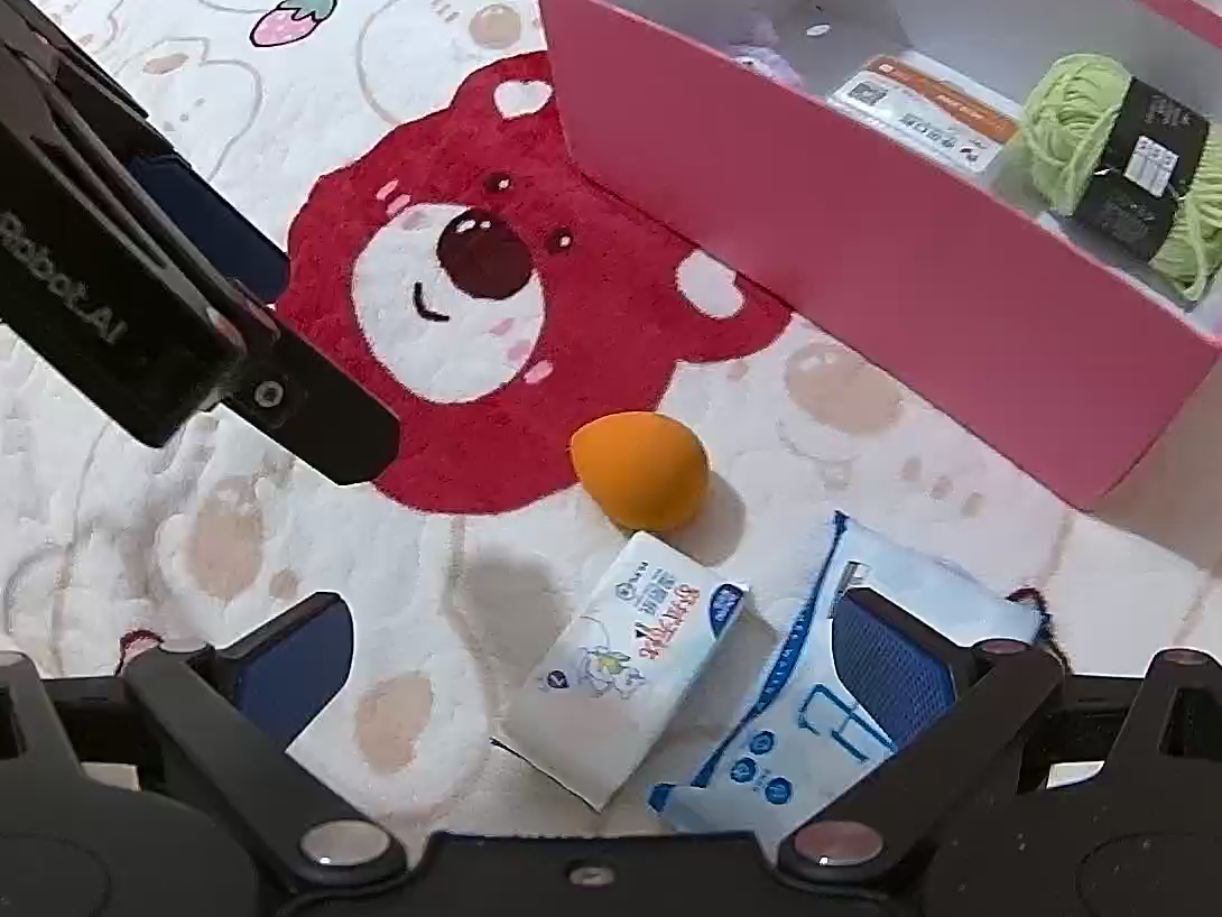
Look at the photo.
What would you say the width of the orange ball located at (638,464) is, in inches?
Width-wise, the orange ball located at (638,464) comes in at 1.8 in.
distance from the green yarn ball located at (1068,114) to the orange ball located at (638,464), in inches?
The segment joining the green yarn ball located at (1068,114) and the orange ball located at (638,464) has a length of 9.3 in.
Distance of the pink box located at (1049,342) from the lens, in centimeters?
The pink box located at (1049,342) has a depth from the camera of 23.0 cm.
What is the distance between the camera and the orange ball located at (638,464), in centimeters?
The camera is separated from the orange ball located at (638,464) by 27.2 cm.
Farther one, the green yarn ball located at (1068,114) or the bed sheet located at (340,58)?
Of the green yarn ball located at (1068,114) and the bed sheet located at (340,58), the more distant from the viewpoint is the bed sheet.
